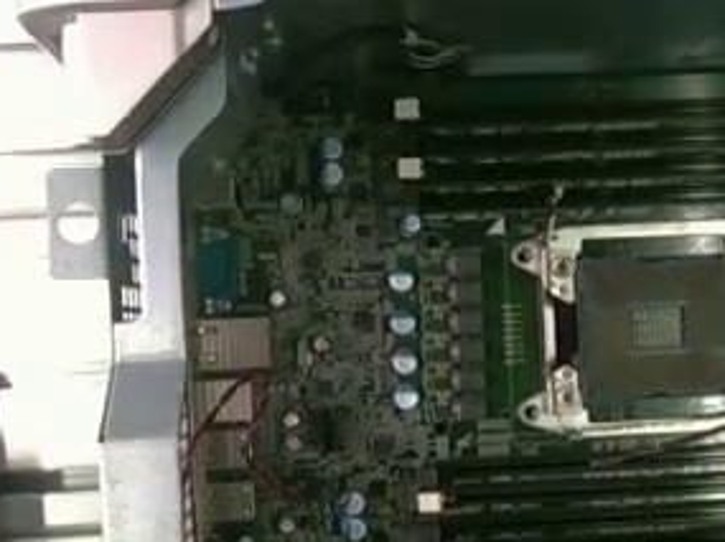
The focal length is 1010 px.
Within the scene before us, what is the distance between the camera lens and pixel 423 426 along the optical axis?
35.4 centimetres

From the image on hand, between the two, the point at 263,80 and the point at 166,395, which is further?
the point at 263,80

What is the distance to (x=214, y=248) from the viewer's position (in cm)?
35.2

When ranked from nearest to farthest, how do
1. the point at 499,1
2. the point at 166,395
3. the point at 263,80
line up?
1. the point at 166,395
2. the point at 499,1
3. the point at 263,80

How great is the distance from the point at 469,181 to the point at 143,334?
168 mm

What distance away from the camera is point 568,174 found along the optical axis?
36.0cm

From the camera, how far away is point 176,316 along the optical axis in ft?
0.73

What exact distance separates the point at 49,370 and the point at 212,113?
0.18 m

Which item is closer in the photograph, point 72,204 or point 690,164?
point 72,204

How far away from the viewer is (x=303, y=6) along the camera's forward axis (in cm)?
26.9

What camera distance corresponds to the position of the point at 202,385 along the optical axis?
32.3cm

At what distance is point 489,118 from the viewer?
1.177ft

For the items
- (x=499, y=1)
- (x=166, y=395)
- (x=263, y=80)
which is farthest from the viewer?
(x=263, y=80)

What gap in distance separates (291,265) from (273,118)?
5.2cm

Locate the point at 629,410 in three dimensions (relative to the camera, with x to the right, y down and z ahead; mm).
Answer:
(96, 50, 354)

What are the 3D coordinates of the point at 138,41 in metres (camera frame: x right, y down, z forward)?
(-0.046, -0.047, 0.213)

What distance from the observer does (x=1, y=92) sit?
1.245 feet

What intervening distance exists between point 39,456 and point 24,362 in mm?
36

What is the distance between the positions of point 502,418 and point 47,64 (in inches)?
8.35

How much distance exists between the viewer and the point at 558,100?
14.20 inches

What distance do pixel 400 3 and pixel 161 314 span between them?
10.5 cm

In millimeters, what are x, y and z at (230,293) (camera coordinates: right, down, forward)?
(-46, 9, 353)

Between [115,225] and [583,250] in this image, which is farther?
[583,250]
